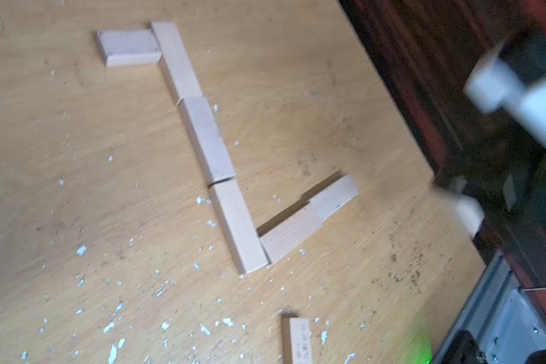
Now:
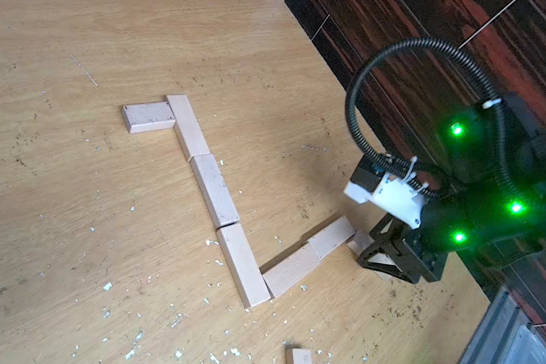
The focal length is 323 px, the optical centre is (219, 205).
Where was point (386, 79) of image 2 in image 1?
[401, 19]
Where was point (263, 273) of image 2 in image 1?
[261, 235]
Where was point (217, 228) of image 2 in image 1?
[210, 184]
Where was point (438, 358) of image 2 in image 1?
[433, 323]
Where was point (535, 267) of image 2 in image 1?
[536, 233]
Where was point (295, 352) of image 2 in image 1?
[292, 321]
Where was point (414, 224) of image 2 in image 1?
moved
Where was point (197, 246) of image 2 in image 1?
[186, 205]
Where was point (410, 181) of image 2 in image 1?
moved
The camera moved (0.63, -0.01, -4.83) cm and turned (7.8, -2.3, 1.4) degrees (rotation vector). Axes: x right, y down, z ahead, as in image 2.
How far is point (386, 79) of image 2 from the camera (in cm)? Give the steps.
In image 1: (401, 19)
Lens distortion: small, but non-square pixels can throw off triangulation
Depth ≈ 62.9 cm
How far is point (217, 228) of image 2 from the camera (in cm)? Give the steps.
In image 1: (210, 184)
Lens distortion: small
Corrected for the turn = (210, 184) rotated by (-7.8, 2.3, -1.4) degrees = (223, 228)
Parallax in x = 223 - 217 = 6 px, too small to triangulate
Depth ≈ 38.4 cm
